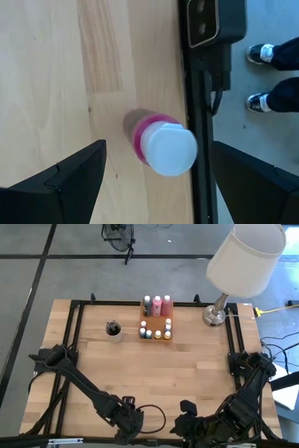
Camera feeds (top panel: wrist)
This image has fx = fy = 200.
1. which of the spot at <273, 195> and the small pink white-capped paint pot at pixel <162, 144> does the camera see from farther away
The small pink white-capped paint pot at pixel <162, 144>.
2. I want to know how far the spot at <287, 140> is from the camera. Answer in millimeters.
1248 mm.
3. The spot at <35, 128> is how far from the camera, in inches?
7.0 in.
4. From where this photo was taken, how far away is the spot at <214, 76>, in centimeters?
18.2 cm.
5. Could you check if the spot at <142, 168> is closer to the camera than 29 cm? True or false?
True.
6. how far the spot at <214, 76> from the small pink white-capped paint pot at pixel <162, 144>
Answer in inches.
4.2 in.
